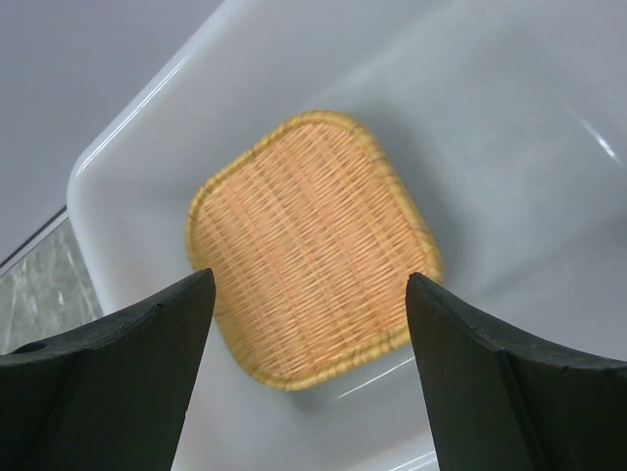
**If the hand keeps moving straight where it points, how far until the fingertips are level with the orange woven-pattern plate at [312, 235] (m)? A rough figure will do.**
Ignoring sideways offset, the orange woven-pattern plate is ahead of the fingertips along the tool axis by 0.12 m.

